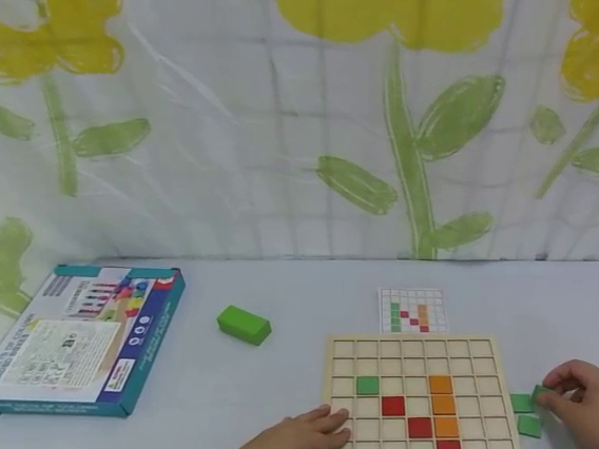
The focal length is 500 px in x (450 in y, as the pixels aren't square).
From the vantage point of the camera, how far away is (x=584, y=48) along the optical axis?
50.3 cm

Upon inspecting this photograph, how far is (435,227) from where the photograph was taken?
2.246ft

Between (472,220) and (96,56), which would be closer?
(96,56)

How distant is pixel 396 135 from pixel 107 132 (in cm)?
32.5

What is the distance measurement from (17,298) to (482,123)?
0.604 metres

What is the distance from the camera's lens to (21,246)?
26.35 inches

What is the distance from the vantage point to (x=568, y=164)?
60.2cm

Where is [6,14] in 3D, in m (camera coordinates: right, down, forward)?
(-0.258, -0.208, 0.531)

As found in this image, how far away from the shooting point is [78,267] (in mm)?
729

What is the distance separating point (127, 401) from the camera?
57.4 centimetres

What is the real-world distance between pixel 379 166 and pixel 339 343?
10.03 inches

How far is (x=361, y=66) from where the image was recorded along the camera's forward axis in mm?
540

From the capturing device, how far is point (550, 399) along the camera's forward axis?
490mm

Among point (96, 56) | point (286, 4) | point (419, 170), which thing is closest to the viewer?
point (286, 4)

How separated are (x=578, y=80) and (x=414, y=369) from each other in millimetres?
413

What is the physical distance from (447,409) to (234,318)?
289mm

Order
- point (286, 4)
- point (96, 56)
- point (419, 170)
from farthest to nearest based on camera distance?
point (419, 170), point (96, 56), point (286, 4)

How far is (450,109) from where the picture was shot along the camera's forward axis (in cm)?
55.5

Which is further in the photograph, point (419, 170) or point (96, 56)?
point (419, 170)

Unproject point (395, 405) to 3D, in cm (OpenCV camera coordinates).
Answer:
(11.0, 23.2, 54.8)

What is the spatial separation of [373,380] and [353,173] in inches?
11.29

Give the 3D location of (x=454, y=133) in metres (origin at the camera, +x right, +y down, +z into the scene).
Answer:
(0.181, -0.118, 0.573)

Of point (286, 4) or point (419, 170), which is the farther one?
point (419, 170)
